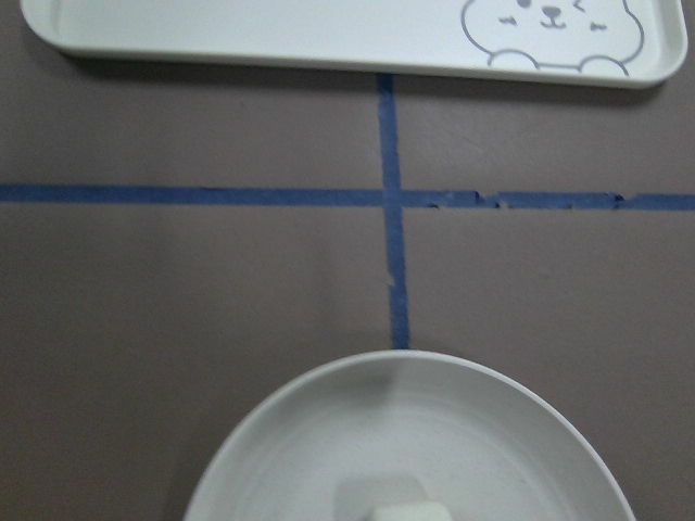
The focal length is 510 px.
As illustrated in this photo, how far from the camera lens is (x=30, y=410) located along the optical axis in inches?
9.31

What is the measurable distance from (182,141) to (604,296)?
241mm

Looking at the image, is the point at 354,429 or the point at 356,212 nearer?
the point at 354,429

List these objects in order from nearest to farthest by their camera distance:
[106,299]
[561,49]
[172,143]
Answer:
[106,299] < [172,143] < [561,49]

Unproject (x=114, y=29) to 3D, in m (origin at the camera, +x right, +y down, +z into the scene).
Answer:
(-0.132, -0.132, 0.285)

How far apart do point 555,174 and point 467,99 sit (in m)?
0.066

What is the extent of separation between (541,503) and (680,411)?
0.089 metres

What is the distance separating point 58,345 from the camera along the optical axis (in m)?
0.244

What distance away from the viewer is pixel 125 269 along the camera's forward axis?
0.256 m

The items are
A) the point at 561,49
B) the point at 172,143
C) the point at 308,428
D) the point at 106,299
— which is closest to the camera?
the point at 308,428

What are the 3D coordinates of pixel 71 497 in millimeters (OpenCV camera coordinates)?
(-126, 106, 228)

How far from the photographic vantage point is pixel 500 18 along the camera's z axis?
30.7cm

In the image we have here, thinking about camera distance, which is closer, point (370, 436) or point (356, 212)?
point (370, 436)

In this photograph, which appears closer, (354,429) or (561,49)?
(354,429)

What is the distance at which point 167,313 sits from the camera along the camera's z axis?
0.252m

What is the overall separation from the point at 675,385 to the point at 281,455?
202mm

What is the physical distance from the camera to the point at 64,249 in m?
0.256

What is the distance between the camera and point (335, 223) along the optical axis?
26.9 cm

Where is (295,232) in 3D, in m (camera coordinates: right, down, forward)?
(-0.027, -0.016, 0.266)

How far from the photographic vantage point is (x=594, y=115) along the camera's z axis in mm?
295

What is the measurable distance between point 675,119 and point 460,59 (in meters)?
0.133

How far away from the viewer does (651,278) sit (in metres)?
0.272

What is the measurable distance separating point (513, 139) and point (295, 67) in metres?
0.130
